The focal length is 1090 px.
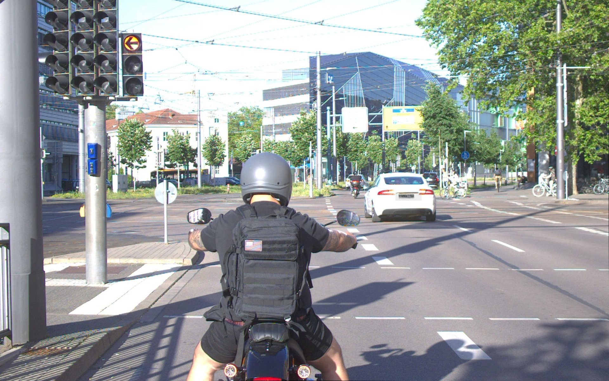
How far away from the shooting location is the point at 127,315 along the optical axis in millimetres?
11243

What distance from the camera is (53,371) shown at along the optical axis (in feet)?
25.8

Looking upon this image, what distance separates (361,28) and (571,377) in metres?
23.1

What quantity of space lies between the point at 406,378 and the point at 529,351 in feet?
5.48

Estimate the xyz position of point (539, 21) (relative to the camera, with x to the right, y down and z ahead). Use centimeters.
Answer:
(1357, -938, 6224)

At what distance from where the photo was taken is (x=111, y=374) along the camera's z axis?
323 inches

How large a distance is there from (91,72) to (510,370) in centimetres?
740

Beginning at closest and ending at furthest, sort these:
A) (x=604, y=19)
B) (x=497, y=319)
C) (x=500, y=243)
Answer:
(x=497, y=319) < (x=500, y=243) < (x=604, y=19)

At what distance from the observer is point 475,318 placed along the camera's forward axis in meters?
11.4

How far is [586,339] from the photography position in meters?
10.0

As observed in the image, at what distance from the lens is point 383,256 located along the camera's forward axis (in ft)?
63.8

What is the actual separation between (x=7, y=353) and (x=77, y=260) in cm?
890

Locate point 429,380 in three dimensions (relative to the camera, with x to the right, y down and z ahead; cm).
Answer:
(94, 142, 802)

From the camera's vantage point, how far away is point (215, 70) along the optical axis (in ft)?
156

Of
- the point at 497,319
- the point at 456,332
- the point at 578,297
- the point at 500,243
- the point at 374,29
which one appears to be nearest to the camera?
the point at 456,332

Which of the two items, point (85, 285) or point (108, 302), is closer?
point (108, 302)

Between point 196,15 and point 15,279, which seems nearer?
point 15,279

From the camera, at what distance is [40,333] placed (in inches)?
345

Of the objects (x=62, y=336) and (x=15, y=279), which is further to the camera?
(x=62, y=336)

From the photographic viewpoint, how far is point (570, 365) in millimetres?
8757

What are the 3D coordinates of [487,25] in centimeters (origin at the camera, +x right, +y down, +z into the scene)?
(1062, -913, 6220)

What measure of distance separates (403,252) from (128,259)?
5.56 meters

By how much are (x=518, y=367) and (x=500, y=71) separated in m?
65.7
